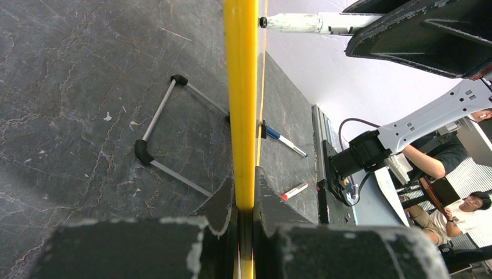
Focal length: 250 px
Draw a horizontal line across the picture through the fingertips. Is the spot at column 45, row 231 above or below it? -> below
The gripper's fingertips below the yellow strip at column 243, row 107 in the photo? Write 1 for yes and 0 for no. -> 1
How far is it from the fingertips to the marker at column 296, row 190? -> approximately 30.3 centimeters
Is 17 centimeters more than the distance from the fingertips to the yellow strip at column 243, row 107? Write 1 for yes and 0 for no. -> 1
